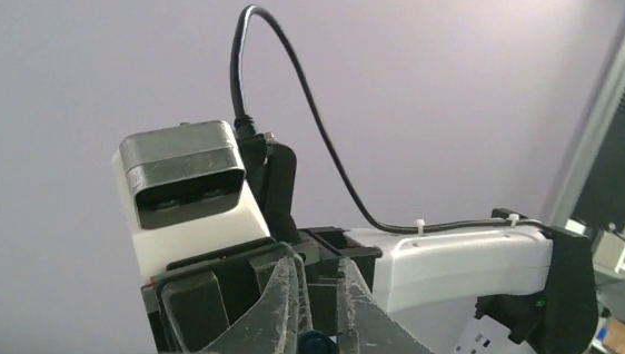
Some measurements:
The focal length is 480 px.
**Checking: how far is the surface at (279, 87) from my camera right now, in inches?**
26.9 inches

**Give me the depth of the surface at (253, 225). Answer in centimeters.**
21.5 centimeters

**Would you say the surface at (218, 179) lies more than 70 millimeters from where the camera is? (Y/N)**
Y

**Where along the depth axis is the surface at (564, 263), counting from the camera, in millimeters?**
393 millimeters

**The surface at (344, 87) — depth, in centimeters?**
69.4 centimeters

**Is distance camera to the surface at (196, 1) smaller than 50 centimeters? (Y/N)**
N

